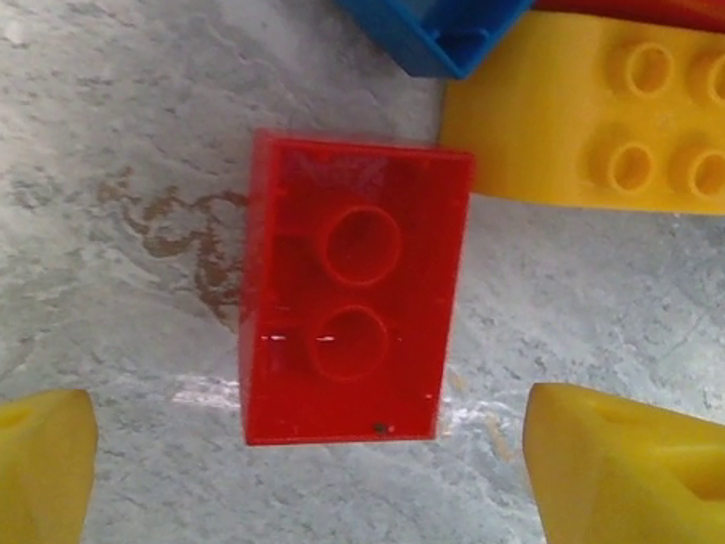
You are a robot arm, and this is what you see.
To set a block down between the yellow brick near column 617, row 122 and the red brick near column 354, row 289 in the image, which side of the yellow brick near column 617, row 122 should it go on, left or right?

left

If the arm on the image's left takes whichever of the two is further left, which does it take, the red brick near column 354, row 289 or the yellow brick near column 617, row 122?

the red brick

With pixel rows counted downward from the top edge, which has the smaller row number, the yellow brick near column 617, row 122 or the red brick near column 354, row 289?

the yellow brick

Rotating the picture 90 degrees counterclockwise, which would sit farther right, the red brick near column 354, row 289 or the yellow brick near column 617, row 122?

the red brick

